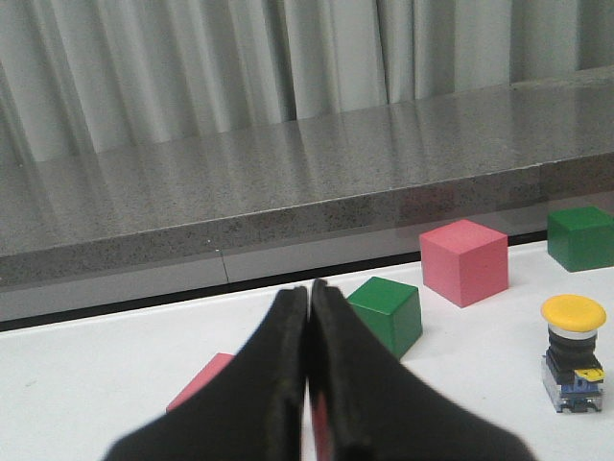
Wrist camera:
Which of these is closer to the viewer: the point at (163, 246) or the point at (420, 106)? the point at (163, 246)
